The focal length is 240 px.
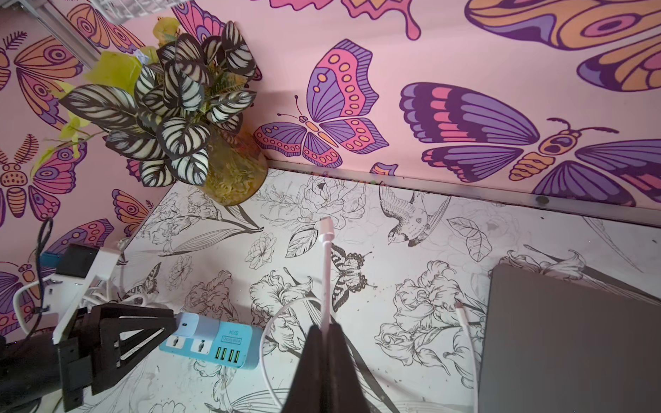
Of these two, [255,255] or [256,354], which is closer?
[256,354]

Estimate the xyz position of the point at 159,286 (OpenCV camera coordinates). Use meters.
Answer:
(-0.330, 0.143, 0.451)

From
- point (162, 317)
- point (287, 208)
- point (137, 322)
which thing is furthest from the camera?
point (287, 208)

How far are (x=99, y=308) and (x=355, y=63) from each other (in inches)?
16.84

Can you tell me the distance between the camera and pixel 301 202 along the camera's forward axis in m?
0.453

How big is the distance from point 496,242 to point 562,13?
0.228m

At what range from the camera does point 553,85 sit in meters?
0.245

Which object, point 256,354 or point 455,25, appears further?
point 256,354

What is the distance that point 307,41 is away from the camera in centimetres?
30.5

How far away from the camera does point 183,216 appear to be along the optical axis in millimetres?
533

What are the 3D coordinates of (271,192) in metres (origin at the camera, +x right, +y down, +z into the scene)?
(-0.123, -0.029, 0.490)

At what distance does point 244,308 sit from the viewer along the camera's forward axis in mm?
378

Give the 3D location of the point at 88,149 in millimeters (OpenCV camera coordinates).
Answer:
(-546, -121, 516)

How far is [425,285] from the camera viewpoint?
12.54 inches

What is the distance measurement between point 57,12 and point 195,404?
690 mm

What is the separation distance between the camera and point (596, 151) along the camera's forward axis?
280mm

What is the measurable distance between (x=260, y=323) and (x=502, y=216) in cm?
37.6

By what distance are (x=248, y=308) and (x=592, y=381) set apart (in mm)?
399

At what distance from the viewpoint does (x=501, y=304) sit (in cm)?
27.5

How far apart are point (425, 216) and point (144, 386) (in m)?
0.497

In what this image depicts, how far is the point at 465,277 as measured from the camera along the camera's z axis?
31.0 cm

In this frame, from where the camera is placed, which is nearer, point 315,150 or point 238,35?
point 238,35

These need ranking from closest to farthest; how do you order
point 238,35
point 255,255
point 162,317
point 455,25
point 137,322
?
point 455,25 → point 137,322 → point 162,317 → point 238,35 → point 255,255
